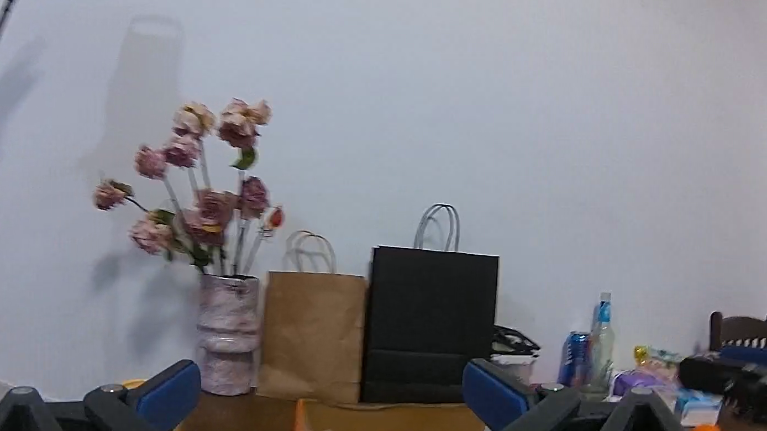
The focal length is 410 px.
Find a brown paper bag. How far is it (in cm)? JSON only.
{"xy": [311, 340], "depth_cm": 81.7}
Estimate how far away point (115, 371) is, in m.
0.889
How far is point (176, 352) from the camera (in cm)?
89.0
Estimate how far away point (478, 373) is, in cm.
12.5
